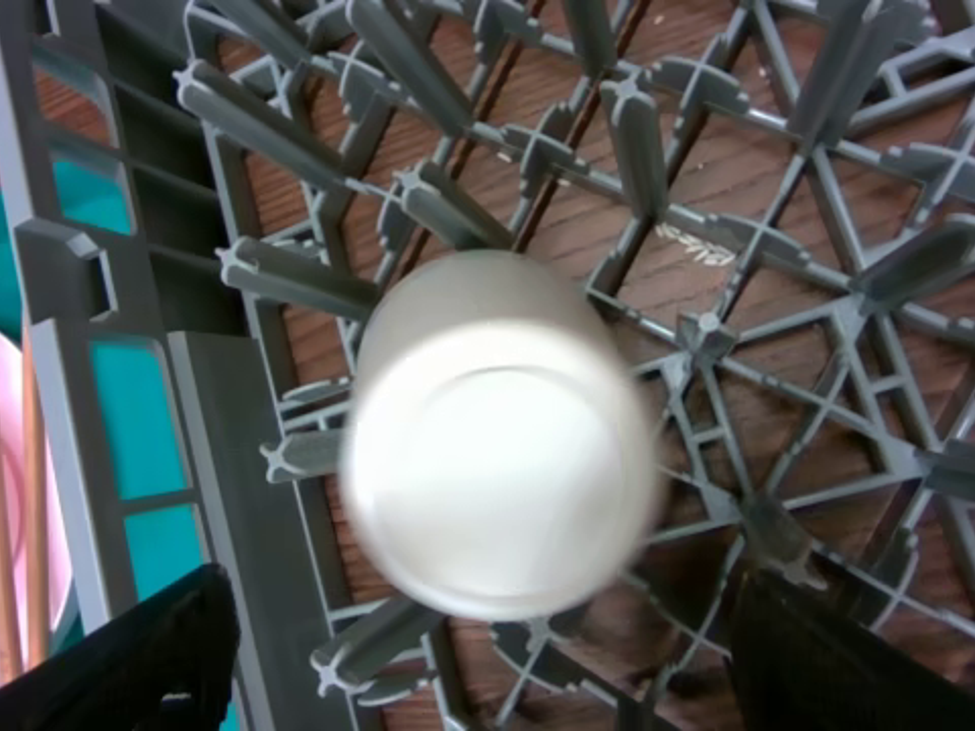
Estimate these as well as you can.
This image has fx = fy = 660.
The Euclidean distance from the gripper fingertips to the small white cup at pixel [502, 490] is 0.024 metres.
